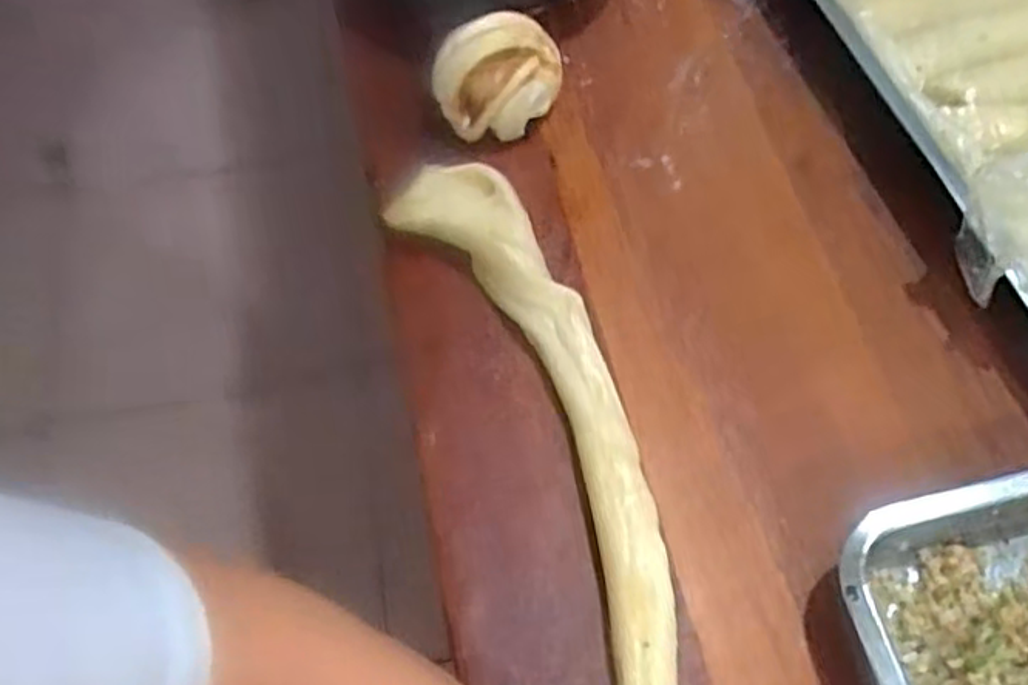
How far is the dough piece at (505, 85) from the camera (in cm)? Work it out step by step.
Edge pixels: (430, 75), (563, 75)
Real span ≈ 9.3 cm
Apparent span = 563 − 430 = 133 px
Focal length ≈ 910 px
Distance = focal length × real span ÷ apparent span = 910 × 9.3 ÷ 133 = 63.6 cm
